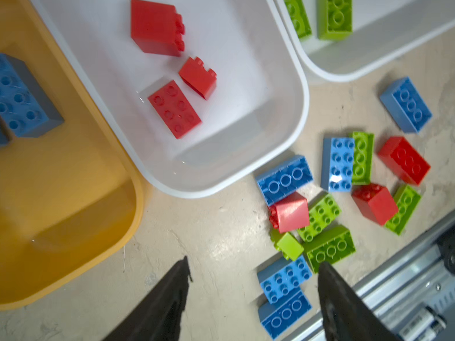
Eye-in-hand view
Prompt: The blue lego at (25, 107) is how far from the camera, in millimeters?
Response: 176

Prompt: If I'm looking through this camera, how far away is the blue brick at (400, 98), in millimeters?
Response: 245

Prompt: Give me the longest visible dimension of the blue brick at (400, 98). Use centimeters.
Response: 6.9

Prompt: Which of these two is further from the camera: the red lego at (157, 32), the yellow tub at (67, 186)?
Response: yellow tub

